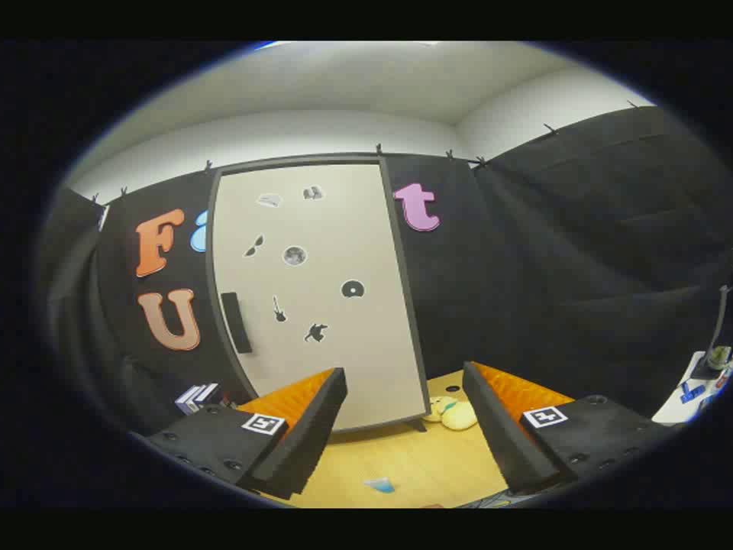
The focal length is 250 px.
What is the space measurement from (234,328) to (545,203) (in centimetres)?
134.5

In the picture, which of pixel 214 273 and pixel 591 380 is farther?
pixel 591 380

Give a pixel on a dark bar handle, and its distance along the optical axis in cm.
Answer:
(237, 321), 45.8 cm

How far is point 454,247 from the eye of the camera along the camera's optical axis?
1246mm

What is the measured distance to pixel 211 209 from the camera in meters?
0.460

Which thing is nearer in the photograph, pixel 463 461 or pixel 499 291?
pixel 463 461

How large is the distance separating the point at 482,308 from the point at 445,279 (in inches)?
11.34

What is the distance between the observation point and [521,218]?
1.082 metres

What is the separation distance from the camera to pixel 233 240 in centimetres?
47.4

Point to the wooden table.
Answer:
(395, 458)

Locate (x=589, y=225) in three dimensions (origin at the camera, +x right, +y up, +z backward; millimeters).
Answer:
(973, 273, -765)

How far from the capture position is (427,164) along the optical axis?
127.7 centimetres

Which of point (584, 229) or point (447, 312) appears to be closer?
point (584, 229)

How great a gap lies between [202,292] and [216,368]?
387 millimetres

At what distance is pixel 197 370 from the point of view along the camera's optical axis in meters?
0.883

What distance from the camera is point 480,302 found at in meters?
1.240

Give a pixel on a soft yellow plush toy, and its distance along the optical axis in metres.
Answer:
[452, 413], 0.616 metres

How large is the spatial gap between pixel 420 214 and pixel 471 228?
310mm

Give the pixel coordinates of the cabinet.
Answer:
(311,290)

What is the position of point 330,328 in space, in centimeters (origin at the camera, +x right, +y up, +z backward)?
(-7.7, -12.5, -50.6)

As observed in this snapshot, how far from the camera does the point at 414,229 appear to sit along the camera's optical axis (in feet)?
3.985
